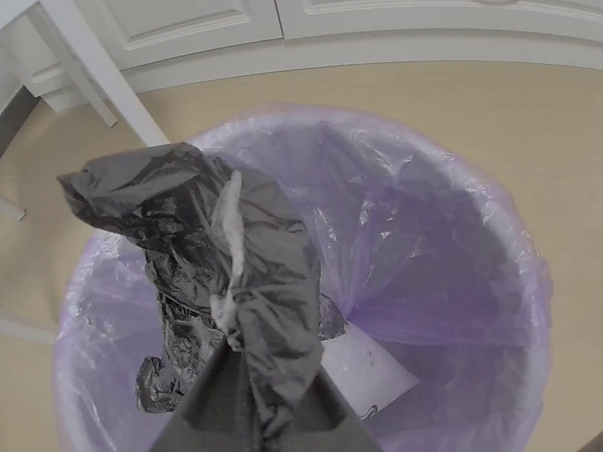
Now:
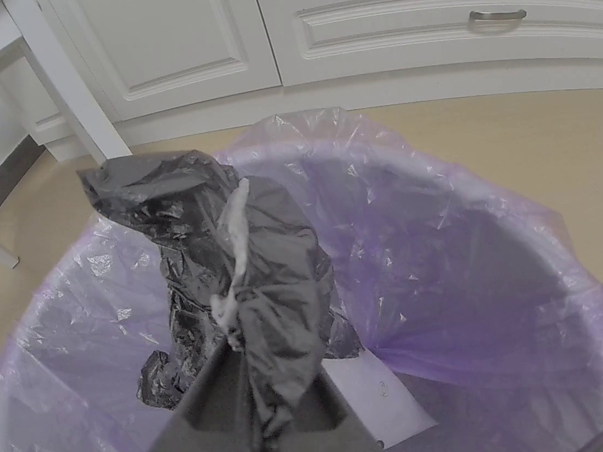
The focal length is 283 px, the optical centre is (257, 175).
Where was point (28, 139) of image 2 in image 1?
[23, 90]
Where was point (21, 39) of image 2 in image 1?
[37, 4]
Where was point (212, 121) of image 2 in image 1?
[213, 71]
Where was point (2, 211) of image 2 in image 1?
[3, 163]
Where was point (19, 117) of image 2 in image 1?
[15, 70]
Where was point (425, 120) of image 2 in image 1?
[420, 81]
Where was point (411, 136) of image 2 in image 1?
[405, 95]
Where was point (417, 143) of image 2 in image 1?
[411, 102]
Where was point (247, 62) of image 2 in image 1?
[250, 14]
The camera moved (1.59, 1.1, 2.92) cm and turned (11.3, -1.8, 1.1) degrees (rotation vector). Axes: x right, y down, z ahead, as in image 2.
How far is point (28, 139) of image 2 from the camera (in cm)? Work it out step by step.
In image 1: (23, 90)
Lens distortion: too large to triangulate
Depth by eye ≈ 89.7 cm
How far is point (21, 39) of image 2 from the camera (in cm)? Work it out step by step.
In image 1: (37, 4)
Lens distortion: too large to triangulate
Depth by eye ≈ 18.8 cm
